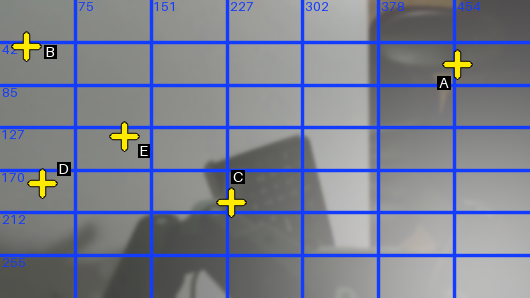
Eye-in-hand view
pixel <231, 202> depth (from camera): 12.6 centimeters
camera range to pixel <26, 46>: 35.0 centimeters
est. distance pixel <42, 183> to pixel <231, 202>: 38.1 centimeters
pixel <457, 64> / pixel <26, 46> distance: 63.6 centimeters
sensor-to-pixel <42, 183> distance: 39.1 centimeters
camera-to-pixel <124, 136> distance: 39.4 centimeters
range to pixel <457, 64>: 53.2 centimeters
